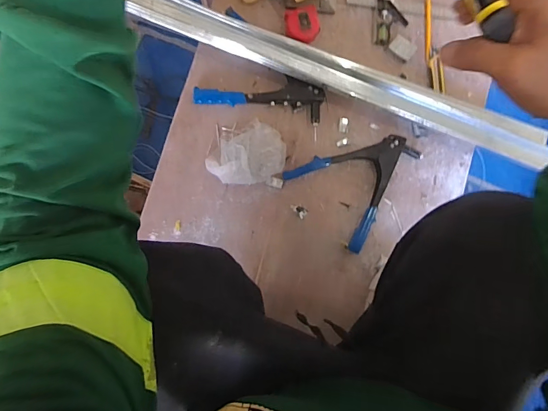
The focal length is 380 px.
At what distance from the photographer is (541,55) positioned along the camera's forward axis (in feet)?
0.886

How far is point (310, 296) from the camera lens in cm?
73.5

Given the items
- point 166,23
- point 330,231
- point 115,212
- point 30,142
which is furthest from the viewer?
point 330,231

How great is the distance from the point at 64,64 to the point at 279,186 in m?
0.544

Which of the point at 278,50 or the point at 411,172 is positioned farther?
the point at 411,172

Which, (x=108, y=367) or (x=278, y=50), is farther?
(x=278, y=50)

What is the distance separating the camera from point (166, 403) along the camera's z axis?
334mm

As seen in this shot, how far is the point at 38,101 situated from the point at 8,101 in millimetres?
18

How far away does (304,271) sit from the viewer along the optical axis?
738mm

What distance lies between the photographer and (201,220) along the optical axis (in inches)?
28.09

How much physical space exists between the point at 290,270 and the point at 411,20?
562 millimetres

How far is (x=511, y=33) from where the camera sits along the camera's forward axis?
0.943 ft

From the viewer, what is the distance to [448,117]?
0.750 m

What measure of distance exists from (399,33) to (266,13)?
269 mm

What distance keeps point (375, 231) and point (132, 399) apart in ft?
1.954

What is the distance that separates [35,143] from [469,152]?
0.785 m

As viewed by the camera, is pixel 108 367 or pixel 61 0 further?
pixel 108 367

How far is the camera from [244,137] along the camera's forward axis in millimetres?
706

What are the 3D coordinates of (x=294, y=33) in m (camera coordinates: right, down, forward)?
(0.039, -0.326, 0.729)

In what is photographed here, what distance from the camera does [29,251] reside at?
0.245 meters

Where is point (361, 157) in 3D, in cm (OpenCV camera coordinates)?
(17.2, -9.5, 75.4)

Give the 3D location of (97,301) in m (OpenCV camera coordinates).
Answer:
(-0.113, 0.061, 0.247)

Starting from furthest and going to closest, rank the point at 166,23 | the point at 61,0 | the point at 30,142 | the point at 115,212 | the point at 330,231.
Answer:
1. the point at 330,231
2. the point at 166,23
3. the point at 115,212
4. the point at 30,142
5. the point at 61,0
